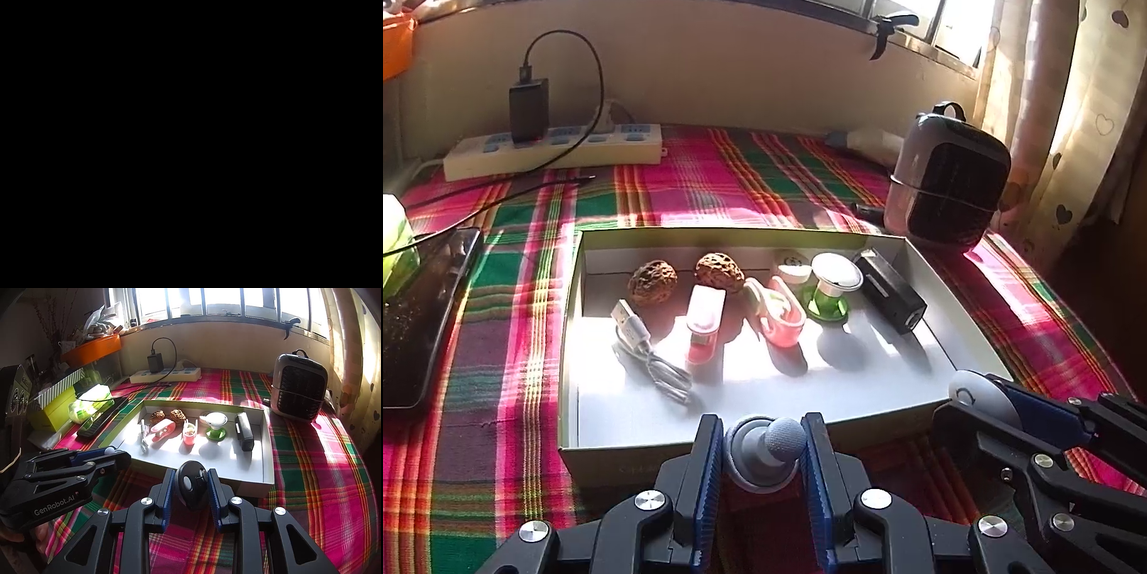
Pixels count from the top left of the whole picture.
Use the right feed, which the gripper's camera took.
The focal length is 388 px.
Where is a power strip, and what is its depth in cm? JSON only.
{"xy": [552, 150], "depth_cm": 32.9}
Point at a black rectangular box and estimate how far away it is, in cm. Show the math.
Position in the image: (889, 291)
Edge pixels: (872, 305), (902, 276)
Apparent size = √((902 − 872)² + (305 − 276)²) = 42 px
Actual size ≈ 2.9 cm
Distance = focal length × actual size / apparent size = 388 × 2.9 / 42 = 26.8 cm
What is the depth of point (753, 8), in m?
0.391
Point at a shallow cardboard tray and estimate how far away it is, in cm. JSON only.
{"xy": [635, 459], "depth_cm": 13.4}
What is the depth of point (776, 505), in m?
0.160
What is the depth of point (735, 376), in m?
0.206
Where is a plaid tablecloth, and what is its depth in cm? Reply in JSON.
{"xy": [446, 465], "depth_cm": 13.0}
